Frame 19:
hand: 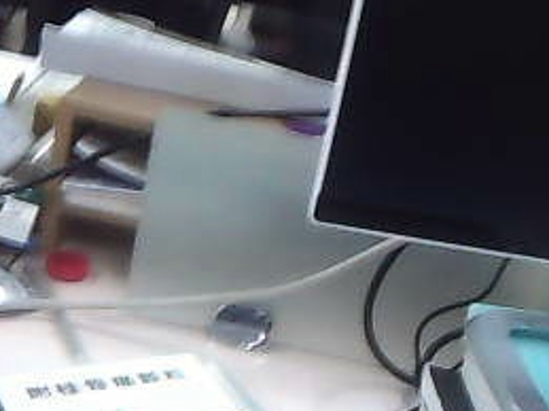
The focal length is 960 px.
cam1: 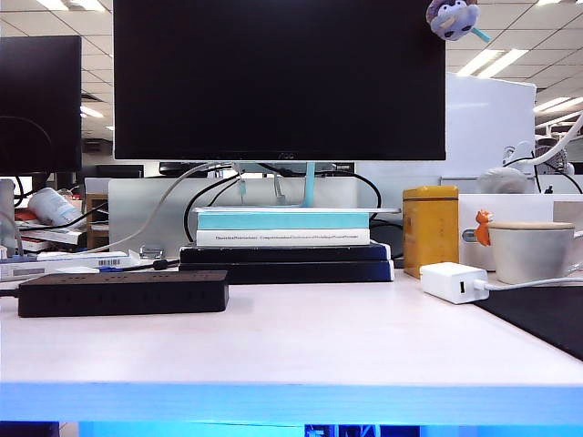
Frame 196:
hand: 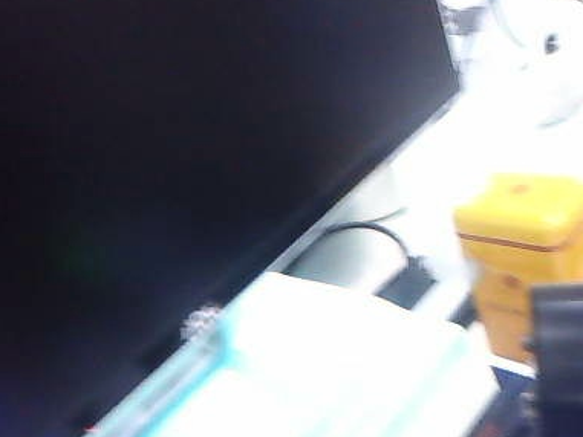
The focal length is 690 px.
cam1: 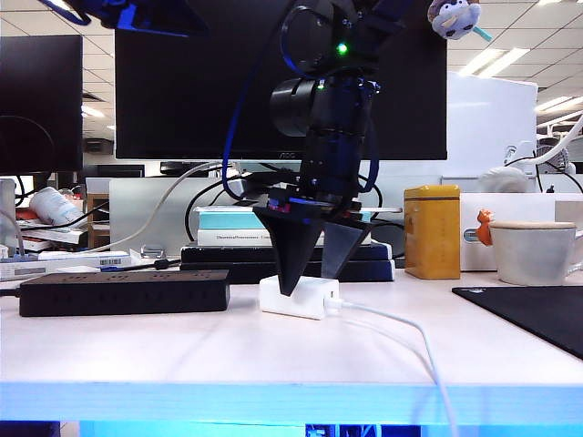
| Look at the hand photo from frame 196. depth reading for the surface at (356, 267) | 65 cm |
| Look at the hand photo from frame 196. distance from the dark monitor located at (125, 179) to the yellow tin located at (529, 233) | 24 cm |
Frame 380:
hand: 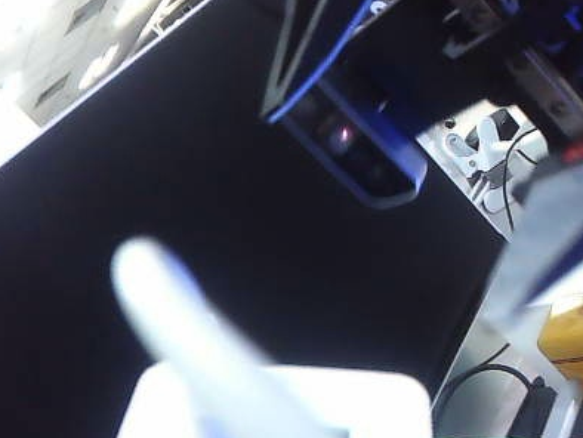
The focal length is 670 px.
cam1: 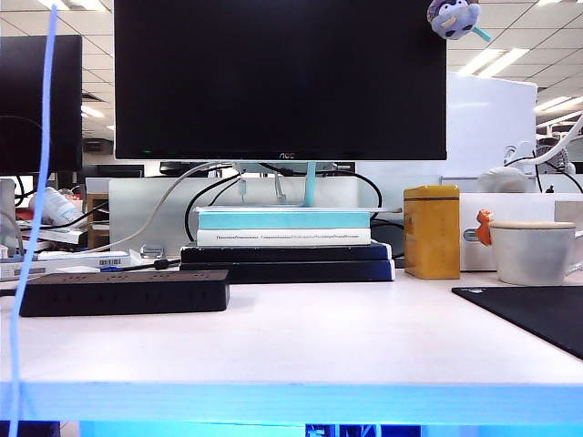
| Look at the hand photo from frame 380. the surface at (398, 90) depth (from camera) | 24 cm |
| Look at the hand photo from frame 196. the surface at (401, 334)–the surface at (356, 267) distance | 23 cm |
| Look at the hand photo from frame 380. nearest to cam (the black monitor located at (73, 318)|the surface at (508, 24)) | the surface at (508, 24) |
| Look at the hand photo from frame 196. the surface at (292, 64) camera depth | 38 cm |
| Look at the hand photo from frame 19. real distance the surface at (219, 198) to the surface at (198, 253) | 5 cm |
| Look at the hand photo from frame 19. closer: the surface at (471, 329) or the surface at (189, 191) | the surface at (471, 329) |
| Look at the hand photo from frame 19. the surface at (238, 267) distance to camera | 71 cm |
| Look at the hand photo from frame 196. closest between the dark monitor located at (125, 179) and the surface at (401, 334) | the dark monitor located at (125, 179) |
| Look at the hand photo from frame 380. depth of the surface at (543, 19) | 19 cm |
